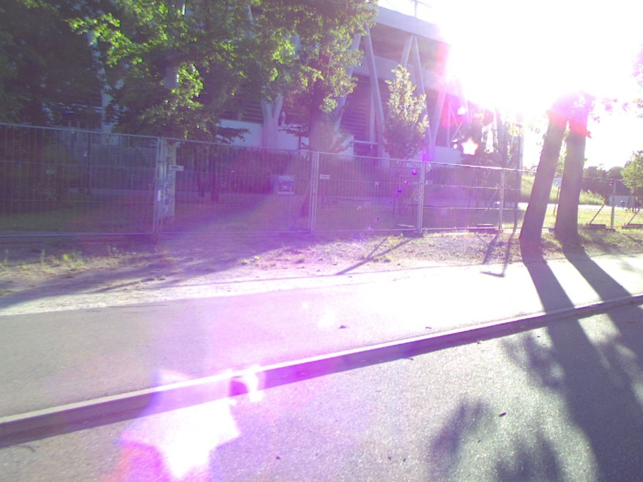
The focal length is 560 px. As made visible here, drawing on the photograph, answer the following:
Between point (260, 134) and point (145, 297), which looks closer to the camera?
point (145, 297)

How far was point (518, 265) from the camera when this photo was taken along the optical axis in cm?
1007

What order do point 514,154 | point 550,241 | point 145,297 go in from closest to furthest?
point 145,297, point 550,241, point 514,154

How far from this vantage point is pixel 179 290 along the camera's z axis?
272 inches

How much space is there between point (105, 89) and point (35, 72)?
2.76 m

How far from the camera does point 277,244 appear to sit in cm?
1138

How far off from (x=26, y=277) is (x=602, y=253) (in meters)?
11.4

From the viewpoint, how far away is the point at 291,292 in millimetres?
6998

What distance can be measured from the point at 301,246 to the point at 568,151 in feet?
28.3

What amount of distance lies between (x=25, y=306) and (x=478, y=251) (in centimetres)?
863

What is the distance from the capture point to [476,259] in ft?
35.0

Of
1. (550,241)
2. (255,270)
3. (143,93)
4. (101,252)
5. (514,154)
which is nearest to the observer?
(255,270)

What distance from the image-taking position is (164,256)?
9159 mm

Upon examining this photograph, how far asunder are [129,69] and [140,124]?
1.35 meters

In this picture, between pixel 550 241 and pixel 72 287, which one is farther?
pixel 550 241

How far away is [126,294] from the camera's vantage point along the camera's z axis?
653 centimetres

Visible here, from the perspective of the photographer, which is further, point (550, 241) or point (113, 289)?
point (550, 241)

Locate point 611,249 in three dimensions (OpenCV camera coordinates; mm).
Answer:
(7255, 223, 13479)

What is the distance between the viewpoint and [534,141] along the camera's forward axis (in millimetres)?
12667

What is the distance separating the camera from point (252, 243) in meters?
11.5

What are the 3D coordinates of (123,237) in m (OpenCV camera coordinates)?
(-3.91, -0.10, 11.74)

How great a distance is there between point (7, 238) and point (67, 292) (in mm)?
5171

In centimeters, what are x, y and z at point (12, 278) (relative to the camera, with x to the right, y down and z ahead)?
(-362, 41, 713)
